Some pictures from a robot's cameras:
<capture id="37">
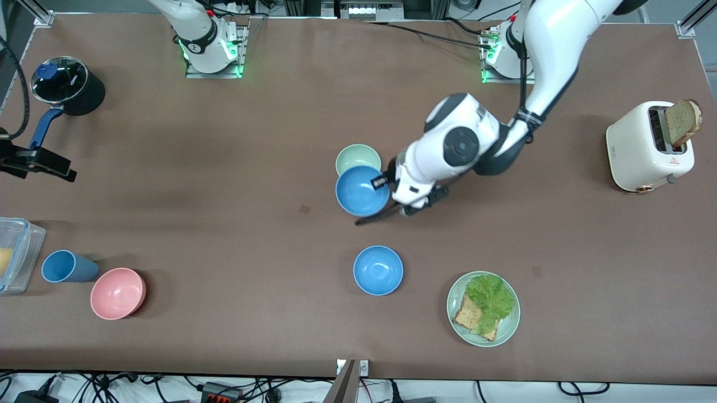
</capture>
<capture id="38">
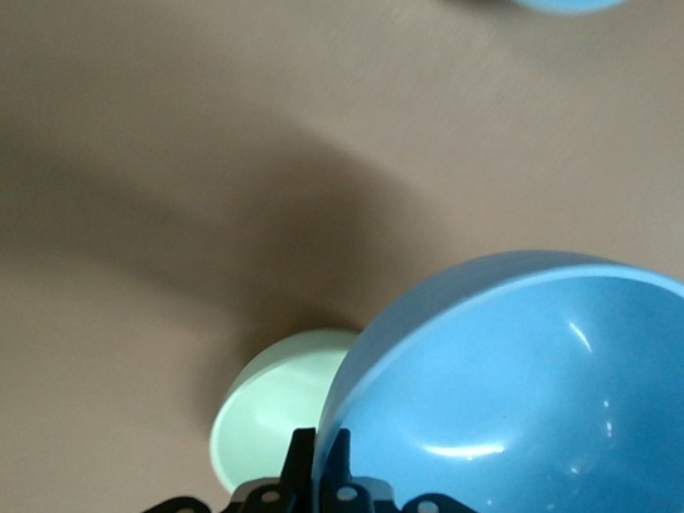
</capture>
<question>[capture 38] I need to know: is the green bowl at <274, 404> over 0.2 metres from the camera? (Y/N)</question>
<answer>Y</answer>
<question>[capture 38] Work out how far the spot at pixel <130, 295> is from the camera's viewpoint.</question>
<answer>0.293 metres</answer>
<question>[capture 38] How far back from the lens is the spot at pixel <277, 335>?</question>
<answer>0.321 metres</answer>
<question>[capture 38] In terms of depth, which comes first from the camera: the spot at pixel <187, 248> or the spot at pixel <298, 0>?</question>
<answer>The spot at pixel <298, 0></answer>
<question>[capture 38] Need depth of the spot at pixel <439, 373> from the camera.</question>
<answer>0.178 metres</answer>
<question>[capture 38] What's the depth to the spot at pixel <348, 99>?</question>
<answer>0.267 metres</answer>
